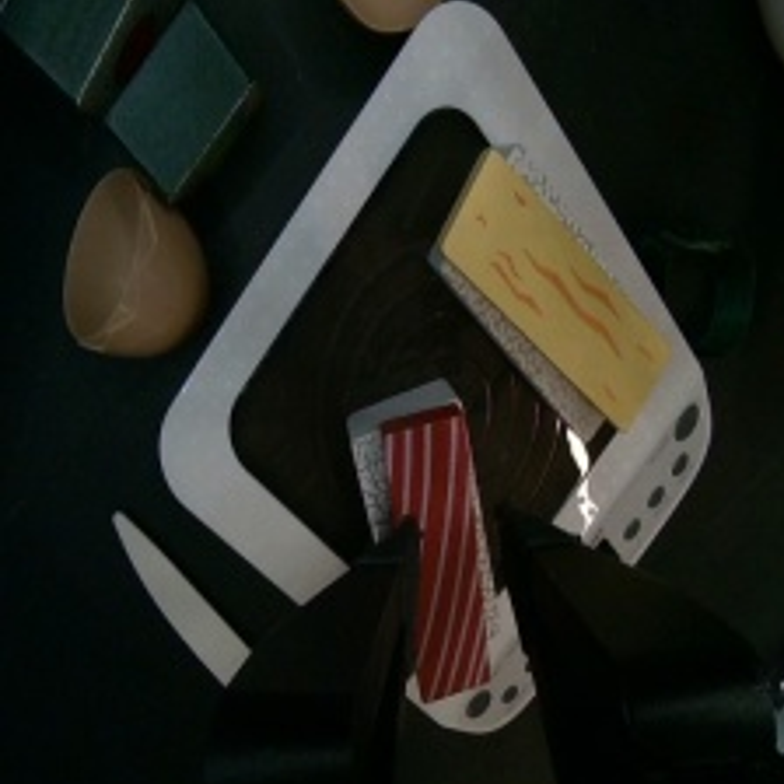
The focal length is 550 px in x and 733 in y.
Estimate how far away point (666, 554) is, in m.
0.27
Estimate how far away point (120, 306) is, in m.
0.15
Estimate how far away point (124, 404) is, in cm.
19.7
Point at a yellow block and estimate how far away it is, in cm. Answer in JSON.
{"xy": [498, 236], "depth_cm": 15.7}
